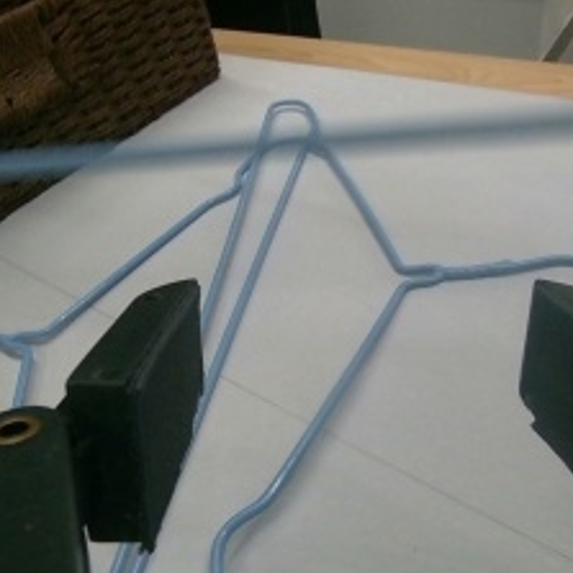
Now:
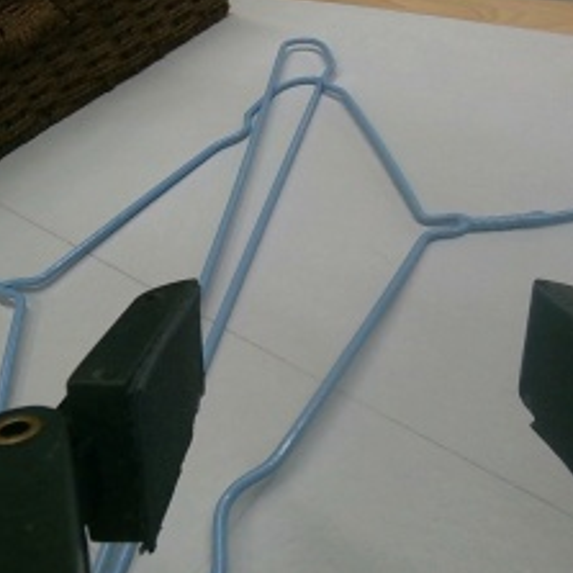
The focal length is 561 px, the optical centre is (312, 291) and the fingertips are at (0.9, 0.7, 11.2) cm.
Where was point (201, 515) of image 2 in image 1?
[199, 552]
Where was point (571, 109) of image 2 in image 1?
[536, 164]
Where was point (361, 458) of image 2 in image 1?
[346, 495]
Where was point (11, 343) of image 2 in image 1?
[19, 393]
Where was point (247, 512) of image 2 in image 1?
[242, 549]
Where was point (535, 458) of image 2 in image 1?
[511, 490]
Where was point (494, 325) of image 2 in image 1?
[469, 367]
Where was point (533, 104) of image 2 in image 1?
[501, 160]
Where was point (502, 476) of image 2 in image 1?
[479, 508]
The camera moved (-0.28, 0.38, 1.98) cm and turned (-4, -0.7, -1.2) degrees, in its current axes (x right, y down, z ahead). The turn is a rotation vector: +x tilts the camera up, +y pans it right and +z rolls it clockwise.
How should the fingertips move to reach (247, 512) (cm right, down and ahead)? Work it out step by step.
In image 1: (242, 549)
Lens distortion: small, but the parallax is too slight for a reliable depth
Estimated depth ≈ 18.3 cm
Right of the camera = (x - centre x) × depth / focal length = (247 - 312) × 18.3 / 561 = -2.1 cm
Down from the camera = (y - centre y) × depth / focal length = (512 - 291) × 18.3 / 561 = 7.2 cm
From the fingertips = (right, down, depth) - fingertips = (-2.1, 7.2, 18.3) - (0.9, 0.7, 11.2) = (-3.0, 6.5, 7.1) cm
Between the fingers? no
